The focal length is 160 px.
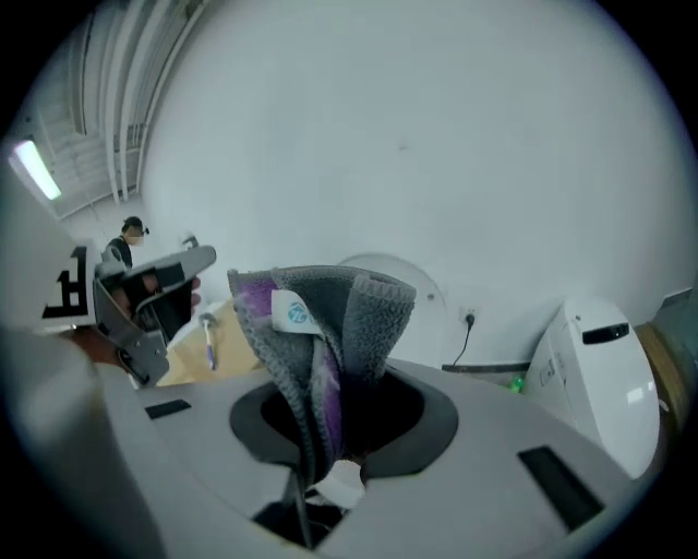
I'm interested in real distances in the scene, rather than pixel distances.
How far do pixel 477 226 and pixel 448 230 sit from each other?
0.090 m

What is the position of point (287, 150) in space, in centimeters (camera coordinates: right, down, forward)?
(-22.9, -47.2, 49.7)

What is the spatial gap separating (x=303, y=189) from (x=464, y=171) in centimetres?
53.0

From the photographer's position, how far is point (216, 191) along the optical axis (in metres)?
0.681

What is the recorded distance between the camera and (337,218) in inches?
22.47

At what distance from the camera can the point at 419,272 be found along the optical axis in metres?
0.333

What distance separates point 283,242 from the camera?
0.696 m

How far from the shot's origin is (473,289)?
0.513 metres

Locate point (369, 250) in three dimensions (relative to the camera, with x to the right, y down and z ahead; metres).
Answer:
(0.072, -0.097, 0.584)

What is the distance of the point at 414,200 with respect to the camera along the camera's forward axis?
451 mm

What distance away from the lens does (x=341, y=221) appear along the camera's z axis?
0.568 meters

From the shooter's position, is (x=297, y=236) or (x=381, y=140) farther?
(x=297, y=236)

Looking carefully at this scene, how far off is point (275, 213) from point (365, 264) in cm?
50.4

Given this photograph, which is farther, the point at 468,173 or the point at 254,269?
the point at 254,269

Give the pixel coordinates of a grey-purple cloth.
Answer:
(326, 326)

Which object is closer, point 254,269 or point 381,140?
point 381,140

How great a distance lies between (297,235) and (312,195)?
0.583 ft

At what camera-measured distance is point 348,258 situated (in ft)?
1.289
